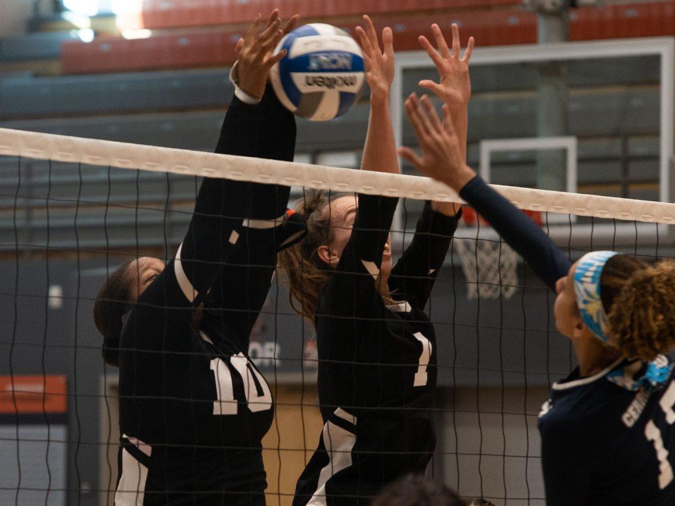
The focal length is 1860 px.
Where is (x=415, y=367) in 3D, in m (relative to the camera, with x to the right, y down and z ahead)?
(0.21, 0.31, 5.03)

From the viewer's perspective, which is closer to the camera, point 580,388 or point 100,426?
point 580,388

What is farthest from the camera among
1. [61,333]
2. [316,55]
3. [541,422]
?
[61,333]

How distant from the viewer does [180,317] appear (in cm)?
436

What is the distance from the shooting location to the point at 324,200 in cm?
558

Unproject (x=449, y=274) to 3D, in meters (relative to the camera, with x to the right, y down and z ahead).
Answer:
(0.90, 0.18, 14.89)

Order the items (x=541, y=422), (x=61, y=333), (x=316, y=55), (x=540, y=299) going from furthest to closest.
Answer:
(x=61, y=333) → (x=540, y=299) → (x=316, y=55) → (x=541, y=422)

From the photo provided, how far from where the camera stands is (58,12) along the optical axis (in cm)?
2654

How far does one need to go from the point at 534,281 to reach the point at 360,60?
33.7 ft

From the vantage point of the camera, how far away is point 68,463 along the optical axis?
44.8 ft

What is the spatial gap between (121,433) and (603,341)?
1.59 m

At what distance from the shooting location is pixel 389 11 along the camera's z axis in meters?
20.5

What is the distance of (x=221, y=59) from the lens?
21363mm

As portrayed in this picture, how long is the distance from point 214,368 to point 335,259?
744 mm

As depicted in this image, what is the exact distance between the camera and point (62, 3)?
86.6ft

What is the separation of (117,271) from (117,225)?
48.0ft

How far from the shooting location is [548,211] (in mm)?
5658

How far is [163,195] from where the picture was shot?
64.7 feet

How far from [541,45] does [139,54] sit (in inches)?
340

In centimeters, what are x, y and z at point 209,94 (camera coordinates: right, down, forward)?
(-140, -173, 2030)

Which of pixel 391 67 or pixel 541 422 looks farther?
pixel 391 67

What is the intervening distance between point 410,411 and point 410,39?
13.7m

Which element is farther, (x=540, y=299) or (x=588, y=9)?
(x=588, y=9)
